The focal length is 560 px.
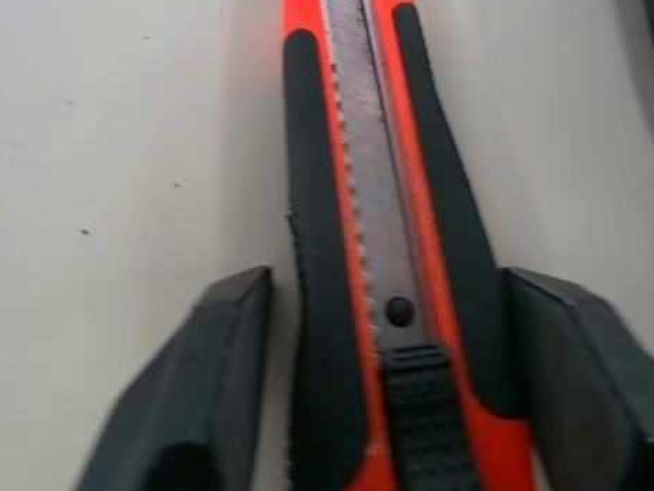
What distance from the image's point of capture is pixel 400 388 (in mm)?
82

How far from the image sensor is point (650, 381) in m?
0.063

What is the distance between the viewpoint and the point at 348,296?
0.292 ft

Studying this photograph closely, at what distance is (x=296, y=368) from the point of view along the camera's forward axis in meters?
0.085

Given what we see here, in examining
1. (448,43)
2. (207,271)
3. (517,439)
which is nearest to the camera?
(517,439)

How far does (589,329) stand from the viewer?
0.071 metres

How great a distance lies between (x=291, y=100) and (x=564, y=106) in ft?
0.188

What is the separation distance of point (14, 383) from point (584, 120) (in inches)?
4.69

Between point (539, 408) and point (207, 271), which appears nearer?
point (539, 408)

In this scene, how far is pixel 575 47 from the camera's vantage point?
0.122 meters

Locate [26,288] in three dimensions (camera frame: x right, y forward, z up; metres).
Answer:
(-0.054, 0.102, -0.008)

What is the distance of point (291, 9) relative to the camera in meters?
0.119

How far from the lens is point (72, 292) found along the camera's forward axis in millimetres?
101

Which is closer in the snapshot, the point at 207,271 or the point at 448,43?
the point at 207,271

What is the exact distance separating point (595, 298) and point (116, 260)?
0.268ft

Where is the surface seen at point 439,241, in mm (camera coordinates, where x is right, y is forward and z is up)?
(19, 93, 1)

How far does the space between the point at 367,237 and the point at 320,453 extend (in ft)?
0.122

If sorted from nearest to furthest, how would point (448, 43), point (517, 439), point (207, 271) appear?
point (517, 439), point (207, 271), point (448, 43)

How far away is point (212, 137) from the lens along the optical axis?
114 mm

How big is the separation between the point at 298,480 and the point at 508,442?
0.031 meters

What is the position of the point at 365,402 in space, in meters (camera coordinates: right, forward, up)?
(0.006, 0.081, -0.023)

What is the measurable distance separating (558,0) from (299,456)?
11.5cm
